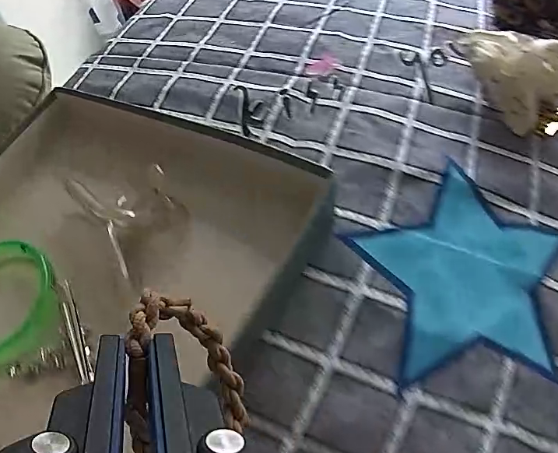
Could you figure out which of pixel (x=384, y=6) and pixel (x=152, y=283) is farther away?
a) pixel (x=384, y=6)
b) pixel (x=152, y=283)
a
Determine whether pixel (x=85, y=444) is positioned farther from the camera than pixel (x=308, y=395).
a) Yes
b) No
b
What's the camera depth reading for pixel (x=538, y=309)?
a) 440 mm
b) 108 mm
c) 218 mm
c
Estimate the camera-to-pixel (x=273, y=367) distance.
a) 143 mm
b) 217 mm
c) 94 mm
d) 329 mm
b
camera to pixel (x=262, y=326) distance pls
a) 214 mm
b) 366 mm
a
